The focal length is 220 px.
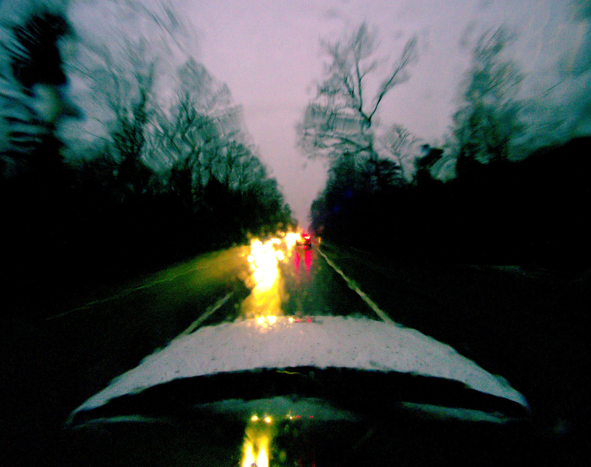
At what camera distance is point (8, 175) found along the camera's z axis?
51.2 feet

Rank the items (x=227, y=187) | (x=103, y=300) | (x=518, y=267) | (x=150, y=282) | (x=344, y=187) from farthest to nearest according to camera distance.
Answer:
(x=227, y=187)
(x=344, y=187)
(x=518, y=267)
(x=150, y=282)
(x=103, y=300)

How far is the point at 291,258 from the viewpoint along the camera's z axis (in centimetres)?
2161

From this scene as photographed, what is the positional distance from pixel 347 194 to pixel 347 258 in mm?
18448

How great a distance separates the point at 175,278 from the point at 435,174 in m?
19.5

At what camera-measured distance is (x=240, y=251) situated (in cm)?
2103

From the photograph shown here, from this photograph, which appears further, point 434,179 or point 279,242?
point 279,242

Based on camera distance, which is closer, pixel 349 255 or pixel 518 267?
pixel 518 267

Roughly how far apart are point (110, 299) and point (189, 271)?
4352 millimetres

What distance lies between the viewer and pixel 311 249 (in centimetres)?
2163

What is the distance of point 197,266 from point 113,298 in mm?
6422

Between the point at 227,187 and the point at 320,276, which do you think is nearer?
the point at 320,276

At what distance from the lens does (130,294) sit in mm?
6526

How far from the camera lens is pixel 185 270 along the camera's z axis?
431 inches

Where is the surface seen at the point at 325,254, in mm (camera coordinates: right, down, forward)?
(1750, 1492, 14996)

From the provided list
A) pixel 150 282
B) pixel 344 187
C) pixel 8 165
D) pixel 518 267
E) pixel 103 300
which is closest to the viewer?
pixel 103 300

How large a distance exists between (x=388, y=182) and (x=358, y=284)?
1944 cm

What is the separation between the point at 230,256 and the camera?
16218mm

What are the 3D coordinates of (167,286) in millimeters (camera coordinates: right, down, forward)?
(-4149, 1696, 6948)

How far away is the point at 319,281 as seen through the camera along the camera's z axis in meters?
7.03

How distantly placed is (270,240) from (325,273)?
1585 centimetres

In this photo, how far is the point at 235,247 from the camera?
3291 centimetres

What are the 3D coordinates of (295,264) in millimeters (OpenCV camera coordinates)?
(-419, 3074, 21550)
